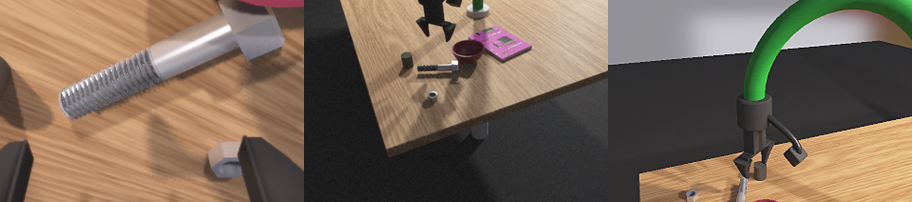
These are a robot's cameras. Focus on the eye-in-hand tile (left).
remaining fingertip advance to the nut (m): 0.076
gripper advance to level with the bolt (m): 0.066
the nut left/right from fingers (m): 0.064 right
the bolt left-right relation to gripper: right
